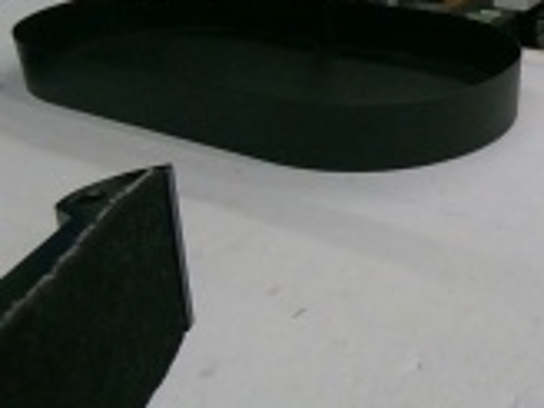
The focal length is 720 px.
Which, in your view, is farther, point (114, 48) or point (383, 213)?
point (114, 48)

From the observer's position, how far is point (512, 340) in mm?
196

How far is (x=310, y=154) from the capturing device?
11.98 inches

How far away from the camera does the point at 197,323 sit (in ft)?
0.731

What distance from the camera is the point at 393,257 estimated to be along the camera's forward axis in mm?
241

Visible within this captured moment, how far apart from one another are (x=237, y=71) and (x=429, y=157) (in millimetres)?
169

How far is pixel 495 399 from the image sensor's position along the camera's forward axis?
17.8 centimetres

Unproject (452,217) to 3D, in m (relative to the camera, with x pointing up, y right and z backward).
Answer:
(-0.005, 0.066, -0.259)

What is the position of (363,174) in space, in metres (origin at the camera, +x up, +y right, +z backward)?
(0.012, 0.038, -0.298)

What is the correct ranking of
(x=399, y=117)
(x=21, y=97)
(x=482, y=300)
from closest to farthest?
(x=482, y=300) → (x=399, y=117) → (x=21, y=97)

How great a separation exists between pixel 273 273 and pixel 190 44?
27.5 cm

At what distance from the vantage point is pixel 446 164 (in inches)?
11.75

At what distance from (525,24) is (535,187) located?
4.963 feet

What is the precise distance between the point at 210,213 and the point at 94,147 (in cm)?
9.3

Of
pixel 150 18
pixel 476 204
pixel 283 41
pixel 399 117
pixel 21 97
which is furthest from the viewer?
pixel 150 18

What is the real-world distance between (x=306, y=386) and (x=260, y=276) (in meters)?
0.054

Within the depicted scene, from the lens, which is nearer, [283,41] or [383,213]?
[383,213]

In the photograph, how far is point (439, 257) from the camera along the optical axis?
0.237 meters

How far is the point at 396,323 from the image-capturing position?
0.689 ft

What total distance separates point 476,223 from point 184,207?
4.37 inches

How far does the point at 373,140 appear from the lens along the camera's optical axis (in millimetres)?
293

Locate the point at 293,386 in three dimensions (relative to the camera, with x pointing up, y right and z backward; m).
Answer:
(-0.047, 0.006, -0.193)
